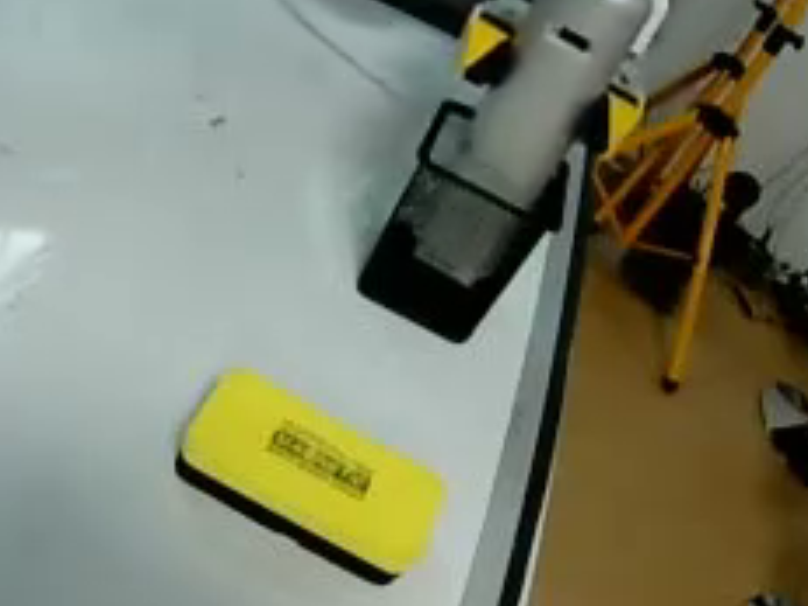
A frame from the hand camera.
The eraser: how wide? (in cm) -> 5.4 cm
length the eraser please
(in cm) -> 11.3 cm
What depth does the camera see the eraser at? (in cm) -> 30.8 cm
